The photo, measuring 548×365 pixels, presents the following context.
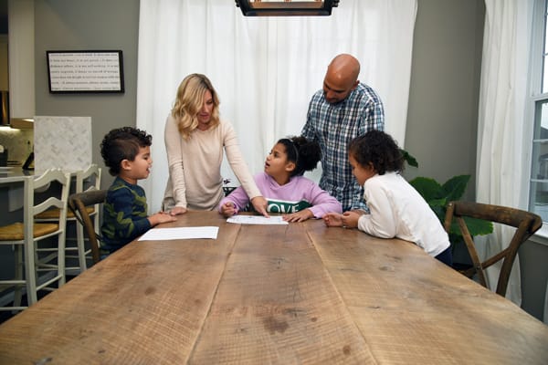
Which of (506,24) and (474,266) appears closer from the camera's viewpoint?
(474,266)

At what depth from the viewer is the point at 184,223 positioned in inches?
58.3

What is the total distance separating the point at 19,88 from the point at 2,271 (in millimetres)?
1532

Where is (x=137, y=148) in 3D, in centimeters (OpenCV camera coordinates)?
(-59, -15, 159)

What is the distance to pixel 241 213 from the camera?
1.76m

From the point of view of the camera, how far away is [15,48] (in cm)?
309

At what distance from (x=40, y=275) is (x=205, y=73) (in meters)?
2.21

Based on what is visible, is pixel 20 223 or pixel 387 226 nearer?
pixel 387 226

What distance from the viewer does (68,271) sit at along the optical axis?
10.6ft

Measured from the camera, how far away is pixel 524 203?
2.38m

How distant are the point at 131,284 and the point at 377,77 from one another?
8.58ft

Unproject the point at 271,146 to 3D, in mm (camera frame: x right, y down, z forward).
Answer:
(-18, -287, 2938)

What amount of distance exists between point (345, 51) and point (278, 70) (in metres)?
0.55

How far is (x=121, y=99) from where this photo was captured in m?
3.13

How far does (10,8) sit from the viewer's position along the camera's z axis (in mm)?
3068

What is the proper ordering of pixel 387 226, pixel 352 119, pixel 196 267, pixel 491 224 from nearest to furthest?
pixel 196 267 → pixel 387 226 → pixel 352 119 → pixel 491 224

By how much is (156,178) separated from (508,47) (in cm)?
267

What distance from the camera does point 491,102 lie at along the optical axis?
2.51 metres

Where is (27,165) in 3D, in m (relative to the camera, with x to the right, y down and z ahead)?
(-2.22, -0.15, 3.33)

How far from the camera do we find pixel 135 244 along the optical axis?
1.12 m

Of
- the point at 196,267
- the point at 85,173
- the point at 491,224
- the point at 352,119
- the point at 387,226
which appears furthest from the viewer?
the point at 85,173

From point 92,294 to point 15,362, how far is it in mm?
239

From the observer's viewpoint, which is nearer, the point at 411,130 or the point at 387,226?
the point at 387,226
